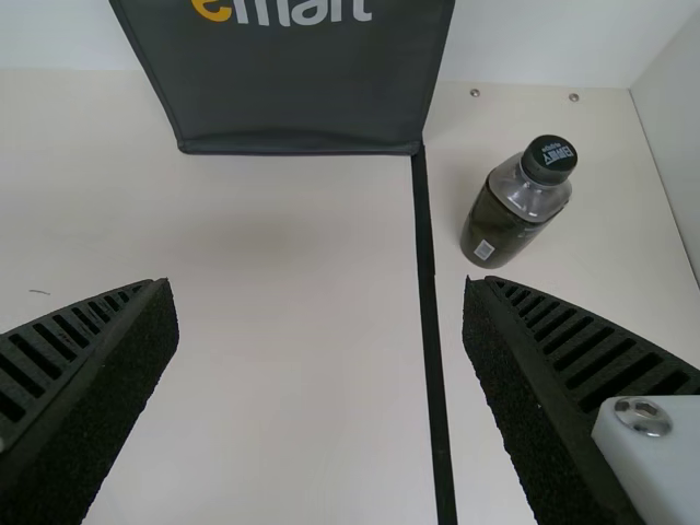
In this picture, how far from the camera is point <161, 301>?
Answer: Its depth is about 109 millimeters.
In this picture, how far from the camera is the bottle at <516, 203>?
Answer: Its depth is about 368 millimeters.
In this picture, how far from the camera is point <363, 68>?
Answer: Its depth is about 413 millimeters.
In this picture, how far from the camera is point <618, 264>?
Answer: Its depth is about 489 millimeters.
